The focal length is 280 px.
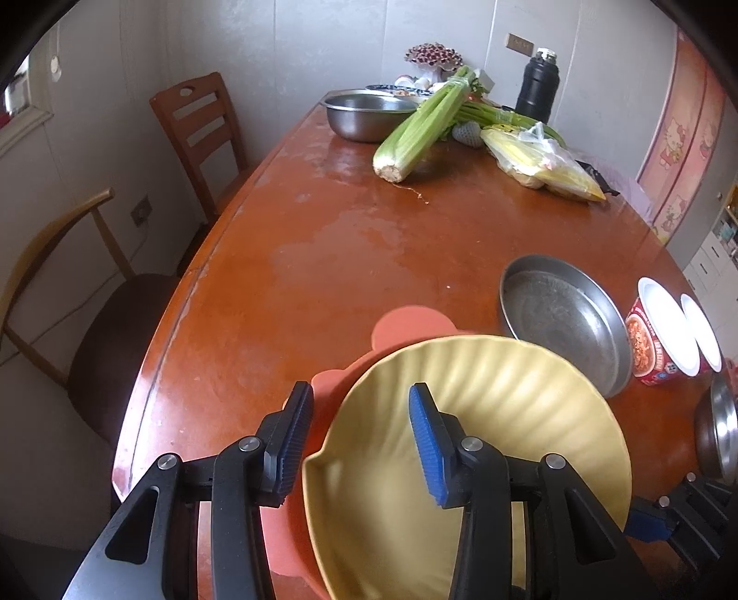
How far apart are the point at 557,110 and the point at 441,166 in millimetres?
1096

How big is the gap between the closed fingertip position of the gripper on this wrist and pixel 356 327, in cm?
6.2

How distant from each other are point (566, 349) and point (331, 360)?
18.0cm

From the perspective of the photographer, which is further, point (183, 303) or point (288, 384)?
point (183, 303)

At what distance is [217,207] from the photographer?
0.84 meters

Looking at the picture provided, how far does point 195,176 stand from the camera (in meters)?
0.70

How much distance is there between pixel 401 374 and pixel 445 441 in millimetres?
54

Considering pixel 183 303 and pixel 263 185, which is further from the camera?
pixel 263 185

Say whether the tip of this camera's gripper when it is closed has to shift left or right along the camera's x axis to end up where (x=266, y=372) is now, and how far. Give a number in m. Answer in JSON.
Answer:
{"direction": "left", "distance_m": 0.059}

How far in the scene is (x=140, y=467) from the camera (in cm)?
11.5

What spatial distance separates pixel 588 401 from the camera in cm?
9.7

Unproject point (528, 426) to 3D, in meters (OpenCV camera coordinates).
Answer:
(0.081, 0.054, 0.116)

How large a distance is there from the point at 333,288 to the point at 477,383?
0.12 metres

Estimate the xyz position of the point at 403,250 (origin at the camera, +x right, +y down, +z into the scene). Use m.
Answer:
(0.033, -0.055, 0.235)

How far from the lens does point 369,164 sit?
34.3 centimetres

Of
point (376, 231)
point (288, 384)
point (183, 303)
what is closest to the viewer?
point (288, 384)

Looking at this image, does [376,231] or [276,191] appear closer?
[376,231]

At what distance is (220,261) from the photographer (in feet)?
0.72

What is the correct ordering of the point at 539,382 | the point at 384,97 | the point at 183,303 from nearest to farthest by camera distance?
the point at 539,382 → the point at 183,303 → the point at 384,97

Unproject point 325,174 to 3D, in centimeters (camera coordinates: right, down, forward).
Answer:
(-4.8, -17.4, 31.8)

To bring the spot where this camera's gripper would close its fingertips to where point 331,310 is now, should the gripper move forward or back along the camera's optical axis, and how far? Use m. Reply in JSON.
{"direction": "forward", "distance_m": 0.063}

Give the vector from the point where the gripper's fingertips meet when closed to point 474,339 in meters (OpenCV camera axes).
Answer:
(0.054, -0.023, 0.001)

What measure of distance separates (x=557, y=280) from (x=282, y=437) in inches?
10.25

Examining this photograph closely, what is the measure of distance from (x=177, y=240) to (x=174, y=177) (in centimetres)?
28.3

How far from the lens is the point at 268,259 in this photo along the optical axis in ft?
0.73

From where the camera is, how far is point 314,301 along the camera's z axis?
0.20 meters

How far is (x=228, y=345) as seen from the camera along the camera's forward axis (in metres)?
0.17
